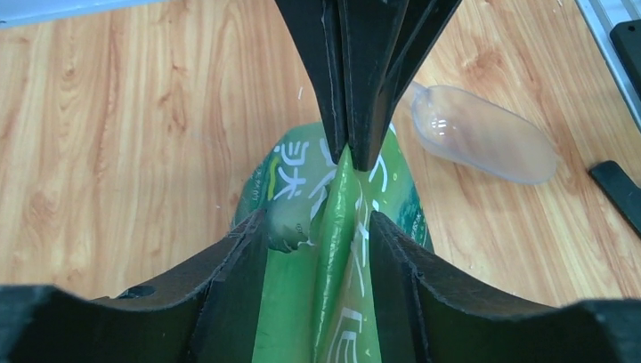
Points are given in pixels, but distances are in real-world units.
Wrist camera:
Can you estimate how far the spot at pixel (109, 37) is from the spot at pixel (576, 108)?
0.501 metres
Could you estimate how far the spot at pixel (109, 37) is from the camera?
0.439 metres
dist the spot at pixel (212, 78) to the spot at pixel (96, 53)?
0.148 metres
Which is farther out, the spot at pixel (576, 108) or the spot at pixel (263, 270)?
The spot at pixel (576, 108)
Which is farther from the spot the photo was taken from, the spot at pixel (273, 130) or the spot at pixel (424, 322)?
The spot at pixel (273, 130)
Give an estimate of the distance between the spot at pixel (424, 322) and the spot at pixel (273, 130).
0.322 metres
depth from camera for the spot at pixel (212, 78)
0.405 metres
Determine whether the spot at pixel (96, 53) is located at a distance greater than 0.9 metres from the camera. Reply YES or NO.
NO
